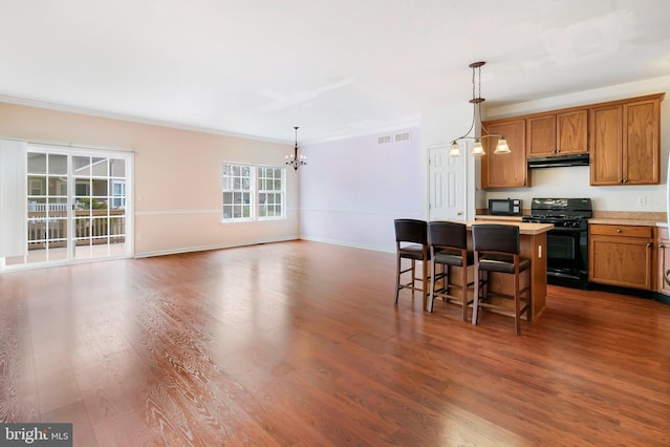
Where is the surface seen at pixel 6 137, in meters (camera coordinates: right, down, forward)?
(-5.20, -1.35, 5.14)

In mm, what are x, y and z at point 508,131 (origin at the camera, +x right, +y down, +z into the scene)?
(2784, -1478, 5208)

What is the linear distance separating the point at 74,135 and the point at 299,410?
6.49 metres

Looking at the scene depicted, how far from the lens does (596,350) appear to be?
2.58m

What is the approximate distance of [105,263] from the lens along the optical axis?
19.6ft

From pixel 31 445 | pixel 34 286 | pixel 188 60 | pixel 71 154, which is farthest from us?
pixel 71 154

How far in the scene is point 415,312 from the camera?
11.4 ft

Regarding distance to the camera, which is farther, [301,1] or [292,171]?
[292,171]

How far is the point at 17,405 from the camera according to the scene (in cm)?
190

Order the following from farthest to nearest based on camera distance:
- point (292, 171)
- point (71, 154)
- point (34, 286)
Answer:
point (292, 171)
point (71, 154)
point (34, 286)

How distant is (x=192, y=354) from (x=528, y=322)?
3.09 meters

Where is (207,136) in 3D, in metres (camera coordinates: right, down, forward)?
(-2.96, -2.00, 7.50)

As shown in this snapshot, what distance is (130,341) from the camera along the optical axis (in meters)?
2.77

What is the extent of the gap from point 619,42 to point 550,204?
2267mm

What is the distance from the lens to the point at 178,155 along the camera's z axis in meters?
7.06

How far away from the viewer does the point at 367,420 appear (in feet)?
5.86

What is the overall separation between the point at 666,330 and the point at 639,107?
9.29 ft

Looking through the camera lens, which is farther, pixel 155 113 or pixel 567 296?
pixel 155 113

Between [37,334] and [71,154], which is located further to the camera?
[71,154]

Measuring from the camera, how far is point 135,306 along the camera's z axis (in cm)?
365

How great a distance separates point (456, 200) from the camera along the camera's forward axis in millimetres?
5492

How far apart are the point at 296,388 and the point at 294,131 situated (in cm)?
660

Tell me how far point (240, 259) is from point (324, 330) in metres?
3.86
